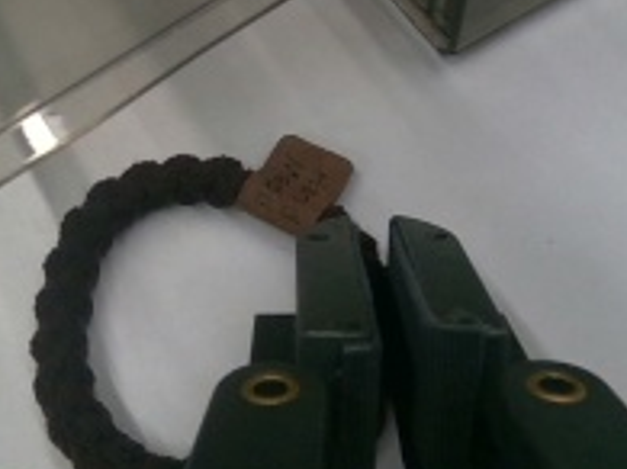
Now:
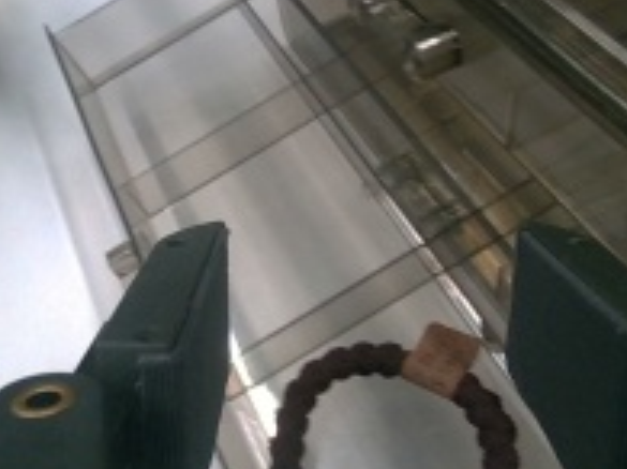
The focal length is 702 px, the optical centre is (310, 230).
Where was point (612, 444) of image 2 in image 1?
on the gripper
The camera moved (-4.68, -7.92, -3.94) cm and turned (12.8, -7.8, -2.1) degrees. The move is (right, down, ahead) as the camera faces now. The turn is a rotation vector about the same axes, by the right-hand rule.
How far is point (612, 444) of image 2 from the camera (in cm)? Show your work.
Match in image 1: it moves with the camera, so can't triangulate
Depth by eye ≈ 7.5 cm
